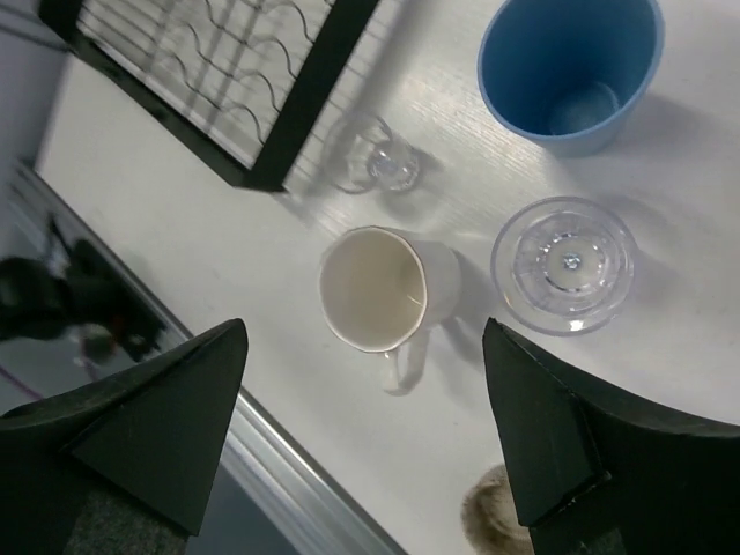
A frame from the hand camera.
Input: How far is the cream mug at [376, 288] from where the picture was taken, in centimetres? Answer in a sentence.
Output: The range from the camera to the cream mug at [376, 288] is 36 cm.
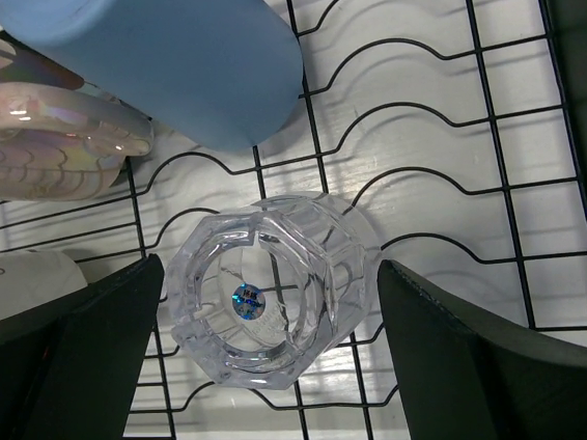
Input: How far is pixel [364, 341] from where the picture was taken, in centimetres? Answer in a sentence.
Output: The range from the camera to pixel [364, 341] is 24 cm.
